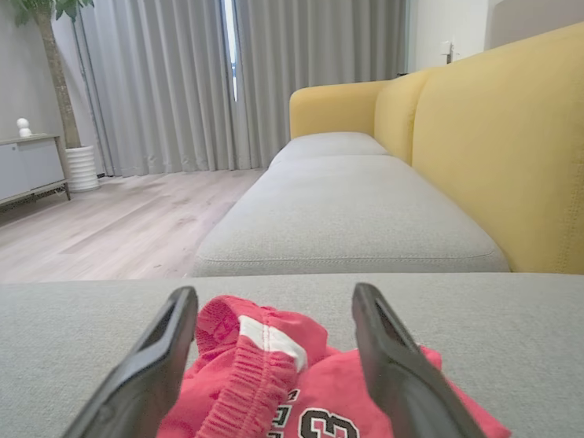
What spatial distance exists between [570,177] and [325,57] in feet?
10.801

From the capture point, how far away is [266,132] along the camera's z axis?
3.761 meters

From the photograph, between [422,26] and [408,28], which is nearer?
[422,26]

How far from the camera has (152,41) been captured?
3.641m

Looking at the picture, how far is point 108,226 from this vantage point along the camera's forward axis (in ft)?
7.130

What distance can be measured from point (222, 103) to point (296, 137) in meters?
1.155

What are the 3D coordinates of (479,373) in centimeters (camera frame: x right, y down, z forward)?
(13.9, 11.4, 28.1)

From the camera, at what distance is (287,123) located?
3722mm

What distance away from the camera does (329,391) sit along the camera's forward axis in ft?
0.614

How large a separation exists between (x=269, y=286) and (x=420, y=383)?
382mm

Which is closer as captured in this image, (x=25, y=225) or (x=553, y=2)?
(x=553, y=2)

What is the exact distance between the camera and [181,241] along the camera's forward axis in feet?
5.984

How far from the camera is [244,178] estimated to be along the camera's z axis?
333.0cm

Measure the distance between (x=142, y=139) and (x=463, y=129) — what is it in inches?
137.48

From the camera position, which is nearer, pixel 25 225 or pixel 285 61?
pixel 25 225

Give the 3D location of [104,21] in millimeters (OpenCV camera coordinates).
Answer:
(-1716, -1796, 3625)

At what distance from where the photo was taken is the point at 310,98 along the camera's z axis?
9.335 ft
